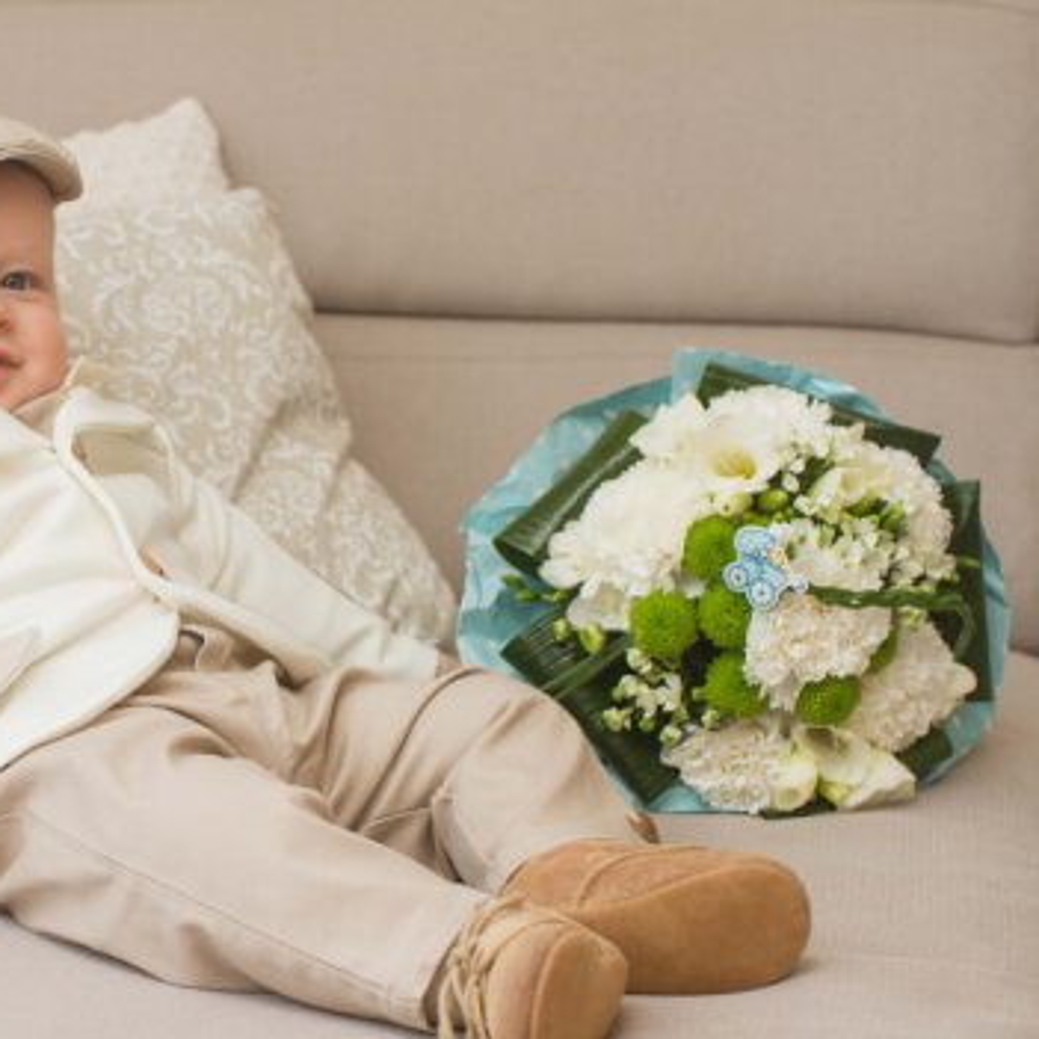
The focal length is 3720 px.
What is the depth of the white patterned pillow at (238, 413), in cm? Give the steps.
Opposite edges: (214, 191), (431, 641)
Physical span ≈ 27.1 cm
Span in the image = sqrt((431 - 214)^2 + (641 - 191)^2) = 500 px
Distance from the camera = focal length * physical span / span in the image = 3720 * 27.1 / 500 = 201.6 cm
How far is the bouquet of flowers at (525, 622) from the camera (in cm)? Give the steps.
Opposite edges: (461, 580), (1005, 580)
Physical span ≈ 26.8 cm
Span in the image = 1005 - 461 = 544 px
Distance from the camera = focal length * physical span / span in the image = 3720 * 26.8 / 544 = 183.3 cm
